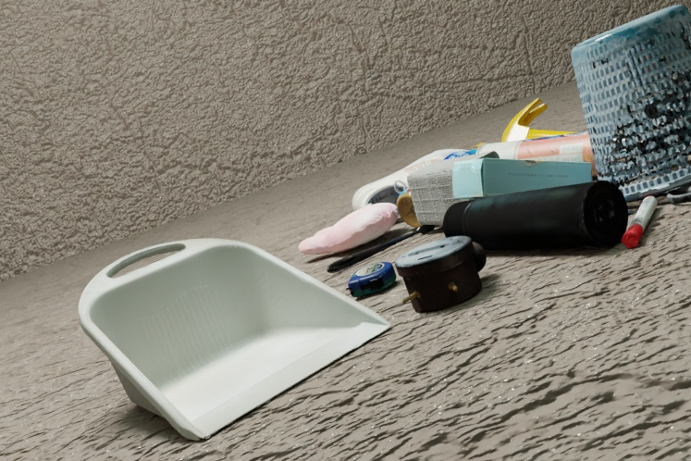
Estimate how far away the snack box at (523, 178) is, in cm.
110.0
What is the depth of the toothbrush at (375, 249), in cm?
120.7
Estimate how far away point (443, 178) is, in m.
1.170
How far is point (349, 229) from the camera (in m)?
1.287
